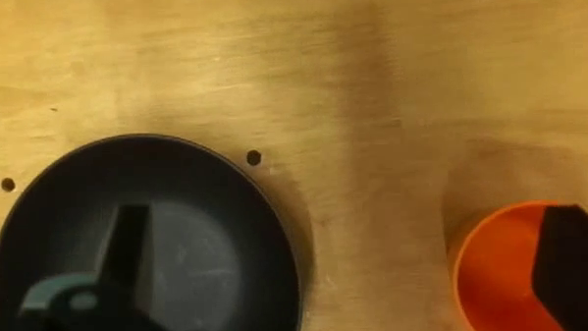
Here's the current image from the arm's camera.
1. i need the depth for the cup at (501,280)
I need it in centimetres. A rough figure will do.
Around 43 cm
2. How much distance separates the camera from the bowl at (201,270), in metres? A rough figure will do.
Around 0.45 m
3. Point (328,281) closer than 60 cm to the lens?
Yes
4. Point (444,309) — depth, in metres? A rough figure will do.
Around 0.44 m
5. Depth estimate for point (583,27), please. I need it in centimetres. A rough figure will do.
Around 43 cm
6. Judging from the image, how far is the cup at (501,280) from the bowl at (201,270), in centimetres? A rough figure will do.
Around 18 cm
